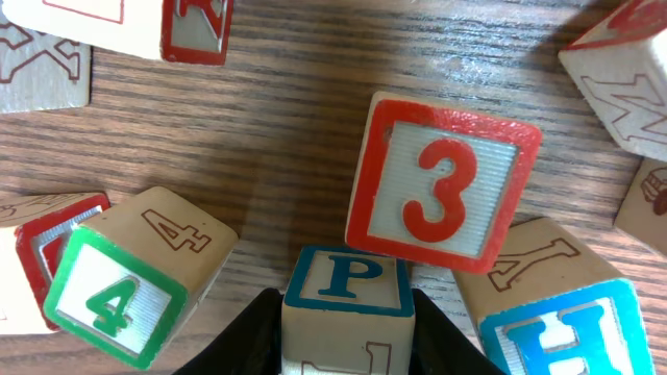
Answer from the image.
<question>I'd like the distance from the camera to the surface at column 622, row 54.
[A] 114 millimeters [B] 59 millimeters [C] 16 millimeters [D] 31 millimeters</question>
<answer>B</answer>
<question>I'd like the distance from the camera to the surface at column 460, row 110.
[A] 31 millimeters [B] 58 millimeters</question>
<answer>B</answer>
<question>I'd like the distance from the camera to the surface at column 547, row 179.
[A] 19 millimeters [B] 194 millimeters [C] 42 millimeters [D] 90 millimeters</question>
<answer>D</answer>
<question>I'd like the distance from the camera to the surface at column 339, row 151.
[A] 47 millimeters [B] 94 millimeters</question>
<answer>B</answer>
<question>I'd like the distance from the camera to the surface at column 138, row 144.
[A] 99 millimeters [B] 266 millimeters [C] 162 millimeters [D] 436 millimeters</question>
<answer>A</answer>
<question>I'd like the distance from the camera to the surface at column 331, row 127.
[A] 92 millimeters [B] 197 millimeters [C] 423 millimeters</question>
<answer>A</answer>
